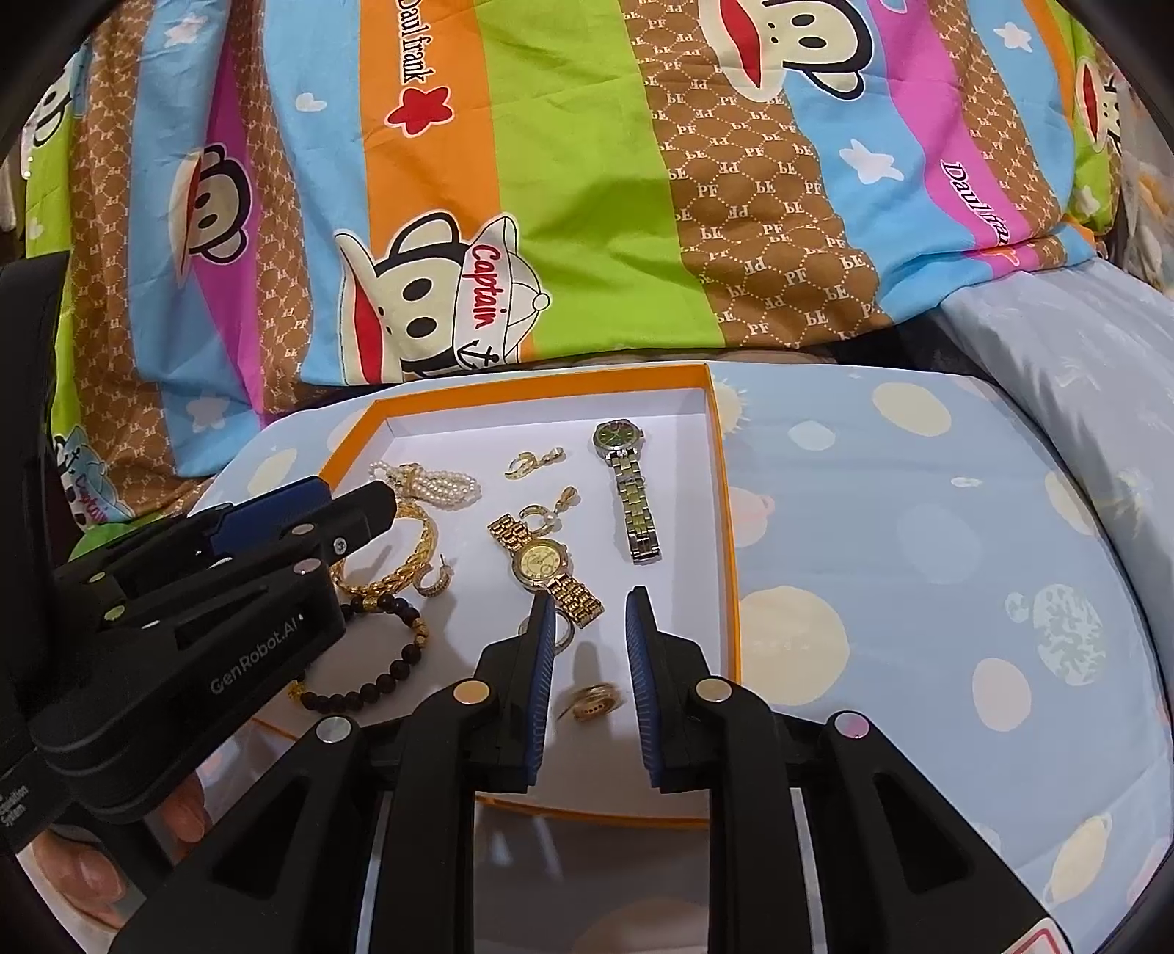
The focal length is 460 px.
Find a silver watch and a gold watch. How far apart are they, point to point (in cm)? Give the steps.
Silver watch: at (617, 442), depth ≈ 22.6 cm
Gold watch: at (540, 558), depth ≈ 18.3 cm
Difference in the image plane ≈ 6.2 cm
Depth difference = 22.6 − 18.3 = 4.3 cm
Total distance = √(difference in the image plane² + depth difference²) = √(6.2² + 4.3²) = 7.5 cm
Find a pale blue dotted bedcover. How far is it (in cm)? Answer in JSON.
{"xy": [927, 574], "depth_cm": 14.3}
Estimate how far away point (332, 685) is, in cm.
16.0
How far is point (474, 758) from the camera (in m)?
0.066
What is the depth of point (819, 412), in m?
0.226
